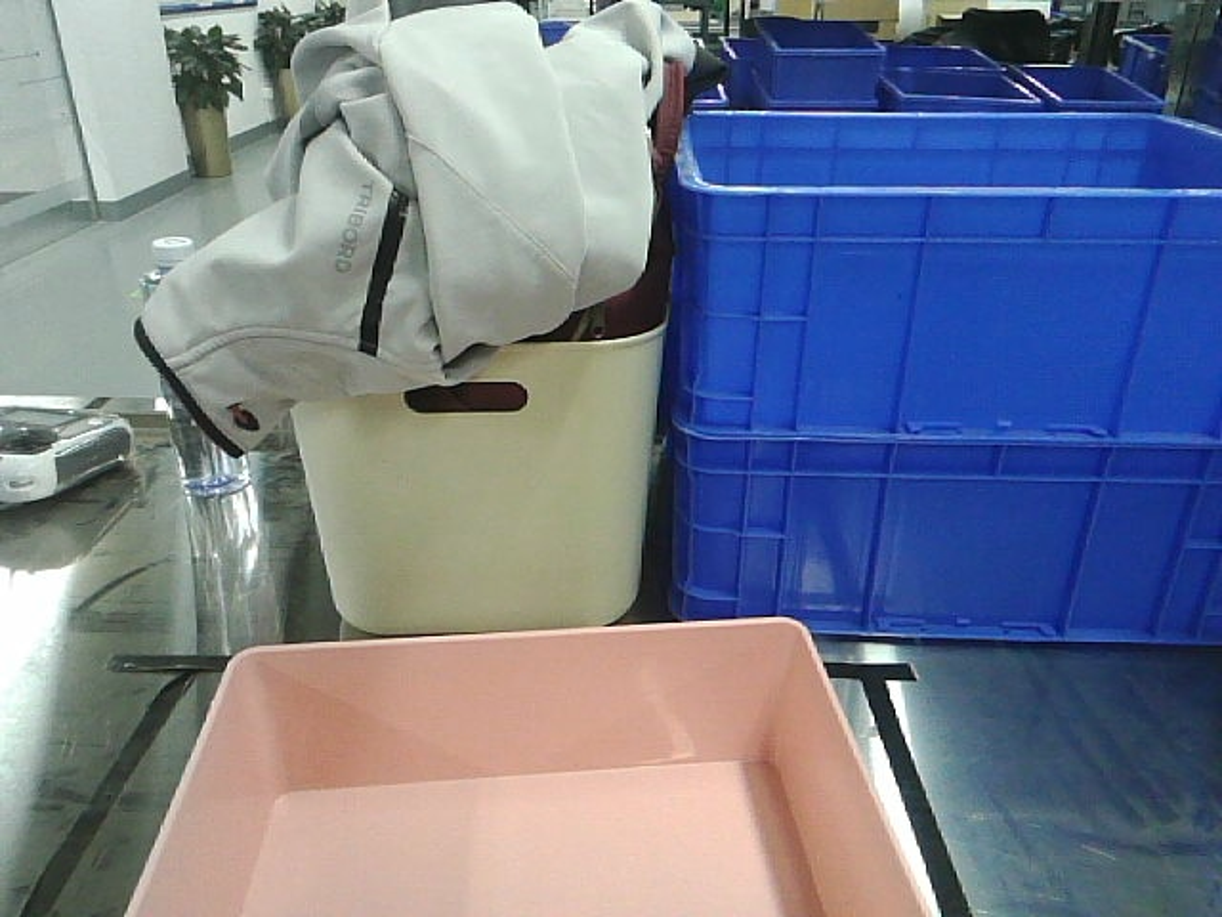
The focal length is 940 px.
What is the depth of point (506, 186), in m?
0.474
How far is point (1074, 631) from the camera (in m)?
0.674
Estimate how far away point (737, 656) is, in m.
0.546
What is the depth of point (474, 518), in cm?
63.3
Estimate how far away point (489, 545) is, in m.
0.642
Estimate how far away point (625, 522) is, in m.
0.652
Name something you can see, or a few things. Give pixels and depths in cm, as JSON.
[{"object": "pink plastic bin", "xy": [716, 761], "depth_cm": 57.4}, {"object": "white handheld device", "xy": [46, 451], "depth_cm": 82.6}, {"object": "clear water bottle", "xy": [212, 469], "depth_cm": 86.7}, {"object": "cream plastic basket", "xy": [512, 491], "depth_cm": 62.6}, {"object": "grey jacket", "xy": [445, 186], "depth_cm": 45.9}]
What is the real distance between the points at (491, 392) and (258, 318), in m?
0.161
